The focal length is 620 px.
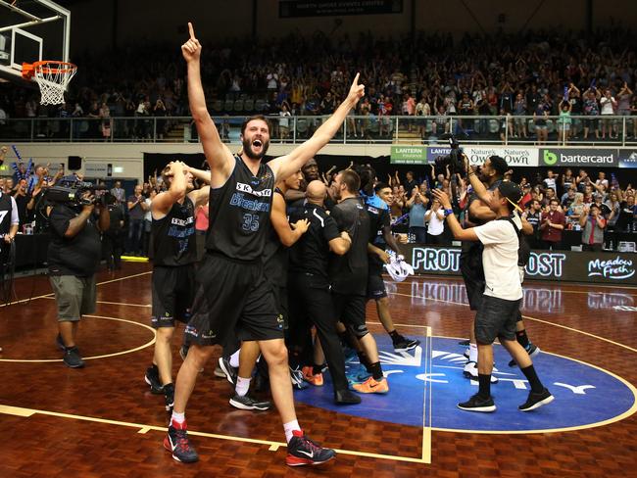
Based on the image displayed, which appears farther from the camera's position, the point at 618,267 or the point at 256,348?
the point at 618,267

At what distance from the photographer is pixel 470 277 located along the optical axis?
22.3 feet

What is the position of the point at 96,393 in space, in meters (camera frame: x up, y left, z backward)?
(-1.42, 2.04, -5.66)

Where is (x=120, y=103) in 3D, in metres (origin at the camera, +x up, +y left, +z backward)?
(5.35, 7.82, -24.34)

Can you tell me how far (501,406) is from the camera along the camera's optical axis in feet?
18.5

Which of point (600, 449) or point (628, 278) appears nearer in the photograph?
point (600, 449)

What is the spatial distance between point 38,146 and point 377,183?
18.6m

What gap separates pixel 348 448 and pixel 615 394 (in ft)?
10.3

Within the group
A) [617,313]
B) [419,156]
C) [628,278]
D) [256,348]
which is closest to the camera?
[256,348]

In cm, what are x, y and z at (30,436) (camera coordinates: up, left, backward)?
(-147, 214, -459)

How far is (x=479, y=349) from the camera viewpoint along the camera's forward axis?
550cm

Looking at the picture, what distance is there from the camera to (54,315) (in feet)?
30.5

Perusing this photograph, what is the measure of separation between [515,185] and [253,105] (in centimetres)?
1999

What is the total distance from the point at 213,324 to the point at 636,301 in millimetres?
11172

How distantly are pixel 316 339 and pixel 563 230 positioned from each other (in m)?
11.6

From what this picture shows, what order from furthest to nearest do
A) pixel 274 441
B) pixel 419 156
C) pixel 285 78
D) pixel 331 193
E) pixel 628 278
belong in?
pixel 285 78
pixel 419 156
pixel 628 278
pixel 331 193
pixel 274 441

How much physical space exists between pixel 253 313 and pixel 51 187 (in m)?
3.58

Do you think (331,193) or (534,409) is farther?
(331,193)

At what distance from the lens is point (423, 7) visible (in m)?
27.9

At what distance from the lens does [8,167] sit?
2259 centimetres

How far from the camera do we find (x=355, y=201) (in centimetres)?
593

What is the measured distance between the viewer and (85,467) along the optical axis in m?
4.08

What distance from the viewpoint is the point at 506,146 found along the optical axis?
61.3 feet
